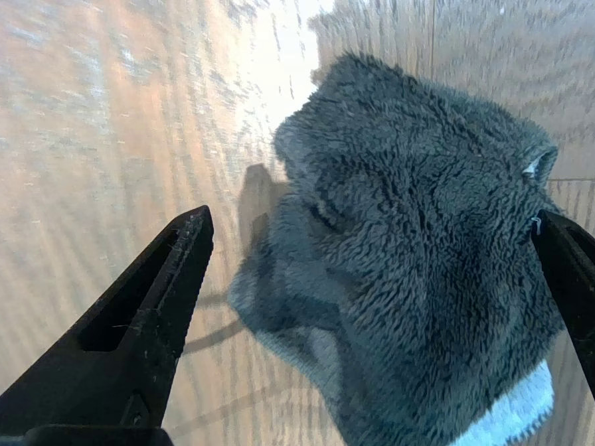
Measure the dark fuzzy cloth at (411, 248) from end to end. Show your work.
Physical size ≈ 13.4 cm
Edges: (342, 437), (468, 96)
Apparent size = sqrt((468 - 342)^2 + (437 - 96)^2) = 364 px
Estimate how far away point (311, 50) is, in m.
0.153
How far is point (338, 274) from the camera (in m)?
0.150
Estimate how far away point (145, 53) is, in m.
0.158
